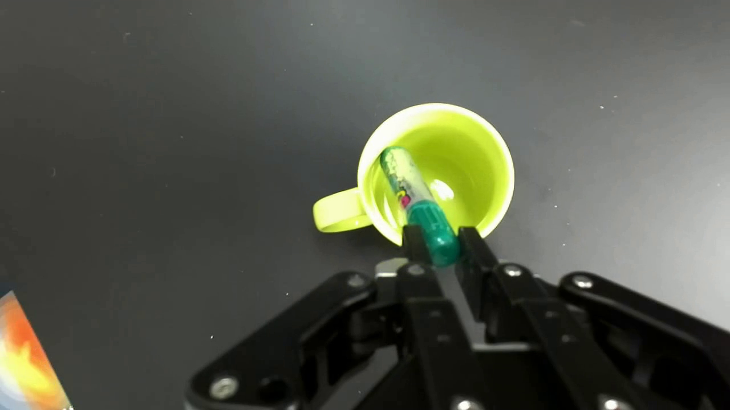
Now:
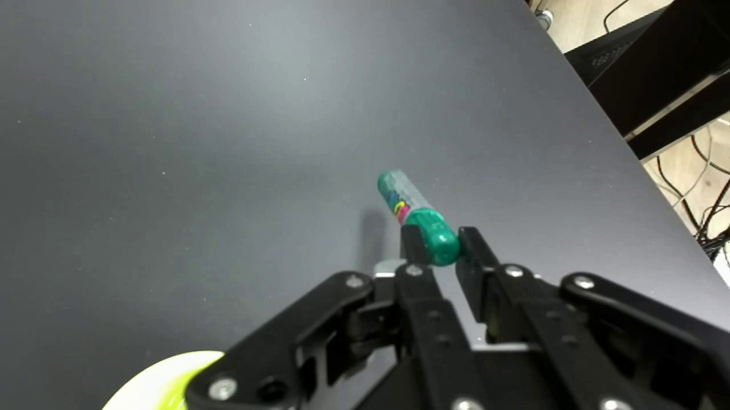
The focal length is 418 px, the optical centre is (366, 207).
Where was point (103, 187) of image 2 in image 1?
[271, 48]
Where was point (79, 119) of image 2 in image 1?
out of view
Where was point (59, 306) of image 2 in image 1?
[273, 141]
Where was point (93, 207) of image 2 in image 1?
[270, 65]
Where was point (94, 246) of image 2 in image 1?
[281, 93]
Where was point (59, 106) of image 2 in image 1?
out of view
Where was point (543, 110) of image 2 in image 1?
out of view
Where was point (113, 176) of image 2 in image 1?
[275, 37]
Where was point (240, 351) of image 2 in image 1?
on the gripper
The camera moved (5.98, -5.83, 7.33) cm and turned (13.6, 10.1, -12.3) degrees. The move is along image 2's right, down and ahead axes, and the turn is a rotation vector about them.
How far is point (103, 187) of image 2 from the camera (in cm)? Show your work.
In image 1: (271, 48)
Lens distortion: small
With the camera's turn undone = (271, 48) rotated by (-13.6, -10.1, 12.3) degrees = (225, 125)
Shift in x = 225 - 103 = 122 px
Pixels from centre = 225 - 366 = -141 px
Depth = (focal length · move right - pixels from centre · move ahead) / shift = (418 · 5.98 - (-141) · 7.33) / 122 = (2499.64 - (-1033.53)) / 122 = 3533.17 / 122 = 29.0 cm
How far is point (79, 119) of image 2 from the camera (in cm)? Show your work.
In image 1: out of view, so can't triangulate
Estimated depth ≈ 30.7 cm
